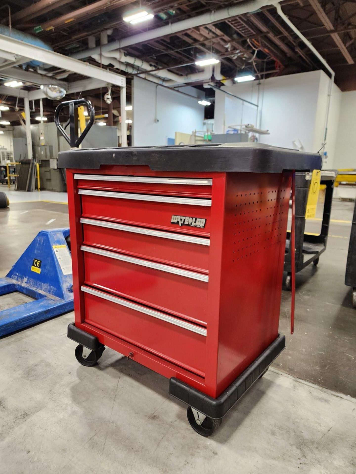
The physical width of the red rolling tool cart at <182, 262> comes out to 0.7 m.
In real life, the red tool cart side panel at <250, 269> is about 0.8 m long.
Of the red metal rod and the black plastic cart top, the lower depth value goes to the black plastic cart top.
